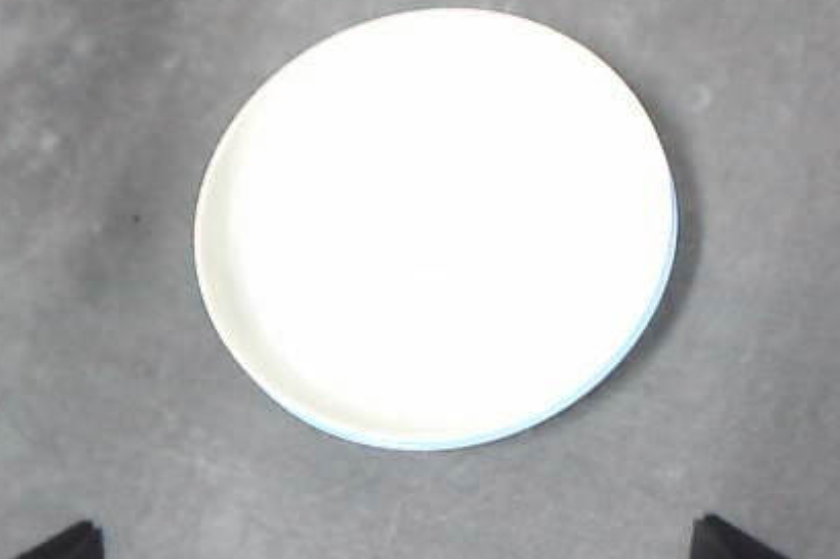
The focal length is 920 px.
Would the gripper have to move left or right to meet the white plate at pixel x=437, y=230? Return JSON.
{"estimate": "right"}
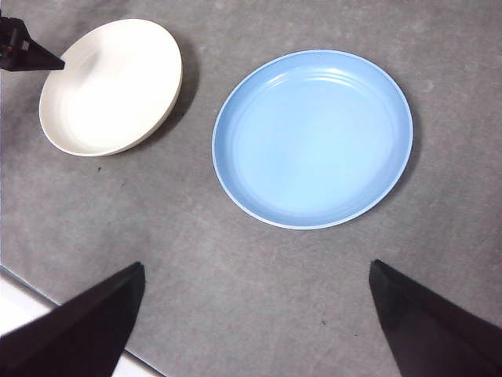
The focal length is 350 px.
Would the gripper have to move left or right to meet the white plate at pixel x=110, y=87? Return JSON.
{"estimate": "left"}
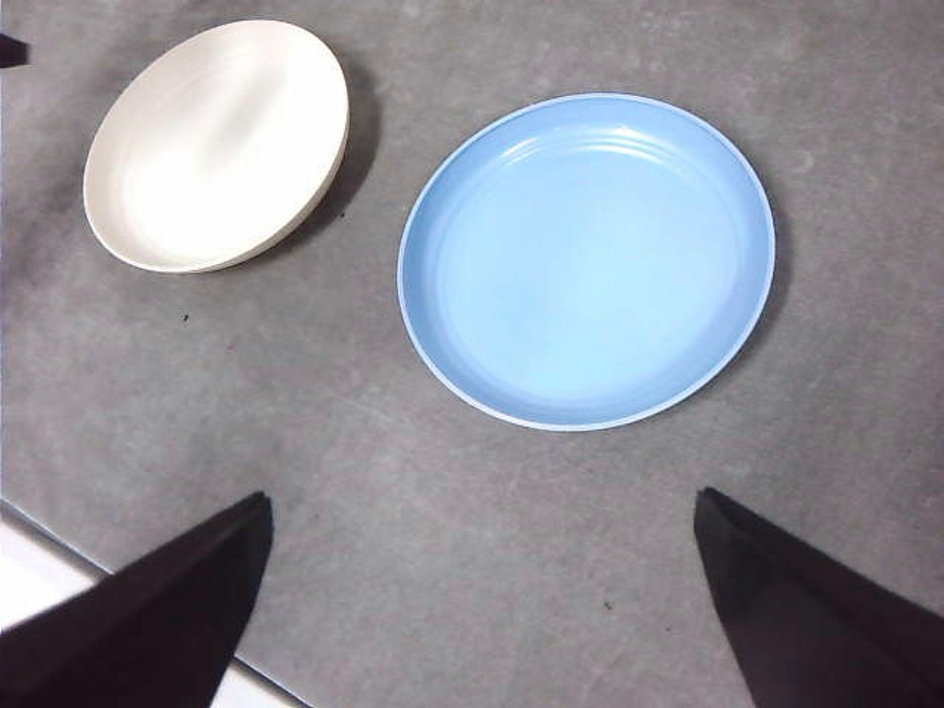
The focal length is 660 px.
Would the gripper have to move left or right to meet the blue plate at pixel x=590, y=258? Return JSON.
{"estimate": "right"}
